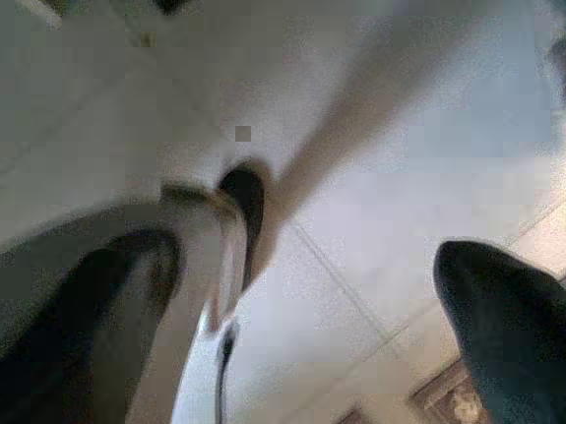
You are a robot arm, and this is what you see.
What depth would a depth sensor at the camera report for point 352,287? A rough figure will do.
25 inches
Looking at this photo, what's the depth of point 399,184? A rough figure will do.
24 inches
Work out how far point 129,59 is from the camera's viewpoint. A rough figure will do.
23 inches
Let me know the depth of point 174,90. A rough figure will do.
23 inches
How far off is point 492,203 from whoever took this picture? A rough figure will do.
25 inches
Estimate how far from the lens point 549,137 is. A rough figure will do.
24 inches
